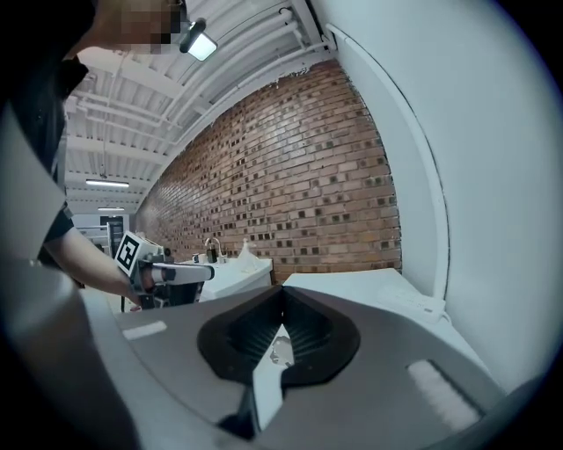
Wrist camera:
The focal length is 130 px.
lens-to-point at column 322, row 132 distance:
0.780m
real distance the point at column 322, row 132 to the point at column 202, row 229:
1.473m
sensor-to-point at column 171, row 175 distance:
1.865m
farthest of the point at column 202, row 229 and the point at column 227, row 275:
the point at column 202, row 229
the point at column 346, row 214 depth (from camera):
0.735m
estimated depth of the point at column 333, row 110:
0.737m
the point at column 332, row 255 depth value:
0.769m
real distance the point at column 333, row 110 to the point at column 171, row 175:
2.570m
